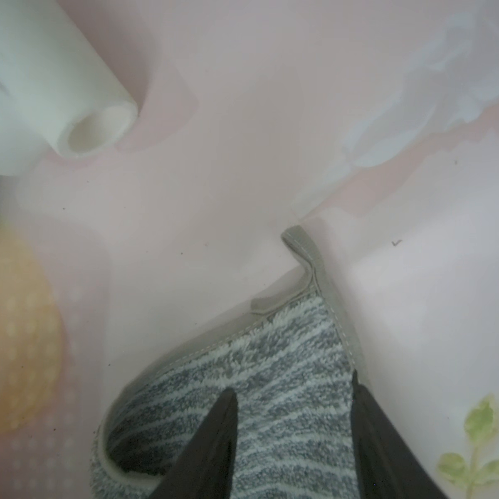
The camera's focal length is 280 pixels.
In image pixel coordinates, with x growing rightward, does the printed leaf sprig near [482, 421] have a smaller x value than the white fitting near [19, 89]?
no
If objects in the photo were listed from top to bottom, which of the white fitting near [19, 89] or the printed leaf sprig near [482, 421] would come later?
the printed leaf sprig
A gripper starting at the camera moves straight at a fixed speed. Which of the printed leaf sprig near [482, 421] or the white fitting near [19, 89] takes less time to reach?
the white fitting
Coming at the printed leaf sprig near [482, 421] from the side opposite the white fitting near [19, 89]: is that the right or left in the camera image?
right
